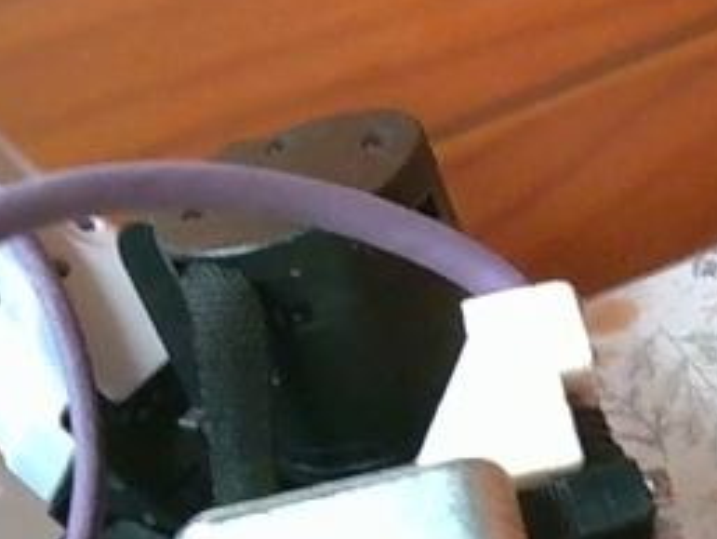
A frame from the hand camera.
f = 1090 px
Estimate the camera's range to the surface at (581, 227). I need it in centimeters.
79.5 centimeters
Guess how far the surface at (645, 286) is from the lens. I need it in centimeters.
72.8 centimeters
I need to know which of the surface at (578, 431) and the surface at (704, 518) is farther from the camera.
the surface at (704, 518)
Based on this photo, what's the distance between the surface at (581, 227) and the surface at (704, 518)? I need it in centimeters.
30.9 centimeters
